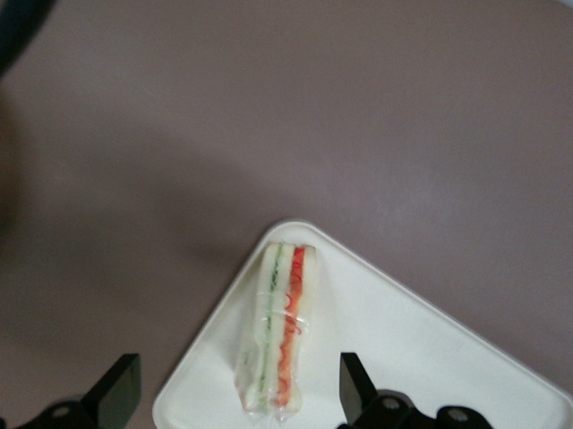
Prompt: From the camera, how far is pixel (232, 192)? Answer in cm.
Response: 33.7 centimetres

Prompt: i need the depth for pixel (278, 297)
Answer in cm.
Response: 30.3 centimetres

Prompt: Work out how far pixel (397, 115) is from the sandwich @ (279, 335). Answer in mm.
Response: 228 millimetres

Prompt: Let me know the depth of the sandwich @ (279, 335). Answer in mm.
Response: 284 millimetres

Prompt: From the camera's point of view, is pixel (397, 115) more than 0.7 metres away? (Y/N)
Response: N

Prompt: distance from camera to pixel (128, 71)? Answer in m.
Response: 0.325 metres

